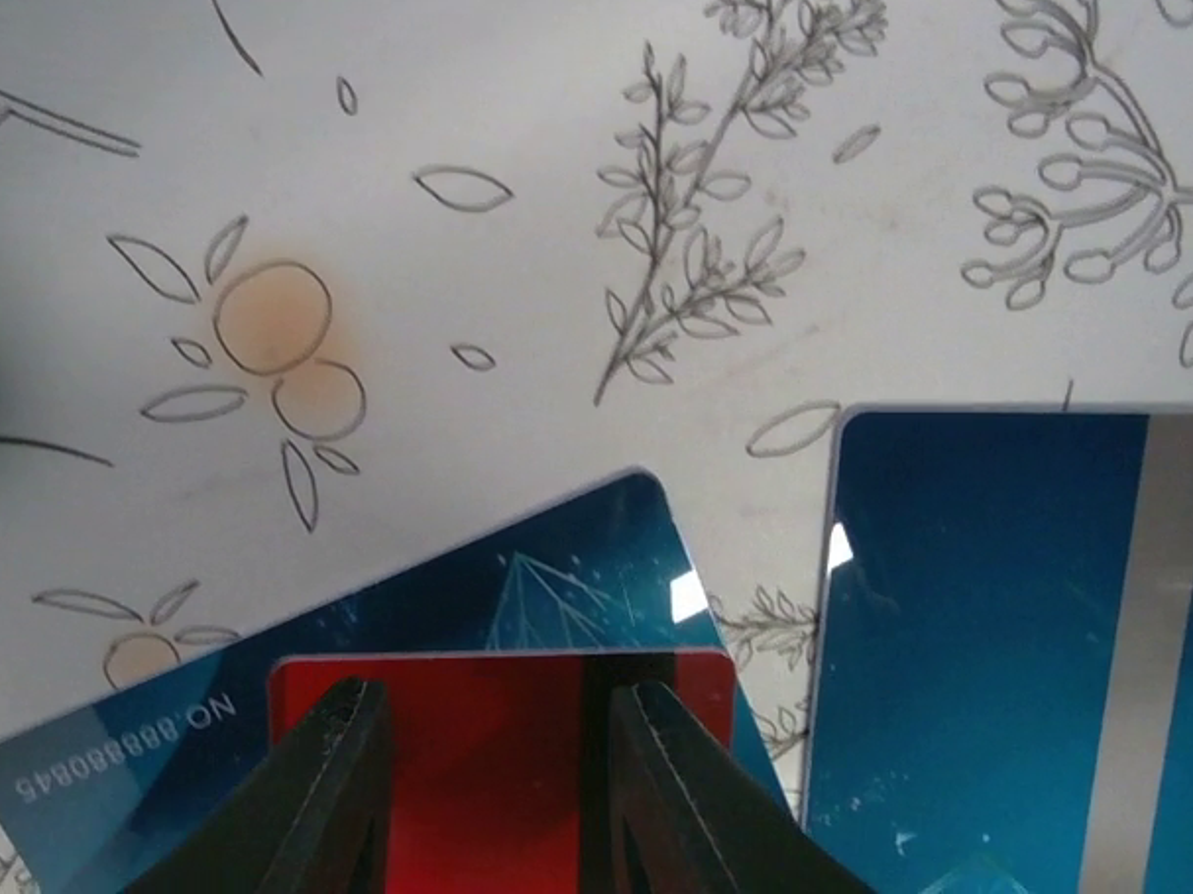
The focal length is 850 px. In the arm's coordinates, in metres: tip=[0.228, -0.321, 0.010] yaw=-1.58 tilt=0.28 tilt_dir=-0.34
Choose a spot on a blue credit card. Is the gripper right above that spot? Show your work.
Blue credit card: at (101, 784)
Going straight down, the gripper lands at: (503, 717)
Offset right in the picture ≈ -0.047 m
Offset up in the picture ≈ -0.007 m
Picture right, in the arm's axes = (cos(yaw), sin(yaw)) = (cos(-1.58), sin(-1.58)) = (-0.009, -1.000)
Picture up, in the arm's axes = (-sin(yaw), cos(yaw)) = (1.000, -0.009)
Move = offset right × picture right + offset up × picture up = -0.047 × (-0.009, -1.000) + (-0.007) × (1.000, -0.009) = (-0.007, 0.047) m
Goal = tip + move = (0.228, -0.321) + (-0.007, 0.047) = (0.221, -0.274) m
Distance to move = √((-0.007)² + 0.047²) = 0.048 m
Lined up (within 0.02 m)? 0.048 ≥ 0.02, so no
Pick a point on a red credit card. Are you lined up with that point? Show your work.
Red credit card: at (500, 826)
Going straight down, the gripper lands at: (503, 717)
Offset right in the picture ≈ -0.001 m
Offset up in the picture ≈ -0.013 m
Picture right, in the arm's axes = (cos(yaw), sin(yaw)) = (cos(-1.58), sin(-1.58)) = (-0.009, -1.000)
Picture up, in the arm's axes = (-sin(yaw), cos(yaw)) = (1.000, -0.009)
Move = offset right × picture right + offset up × picture up = -0.001 × (-0.009, -1.000) + (-0.013) × (1.000, -0.009) = (-0.013, 0.001) m
Goal = tip + move = (0.228, -0.321) + (-0.013, 0.001) = (0.215, -0.320) m
Distance to move = √((-0.013)² + 0.001²) = 0.013 m
Lined up (within 0.02 m)? 0.013 < 0.02, so yes
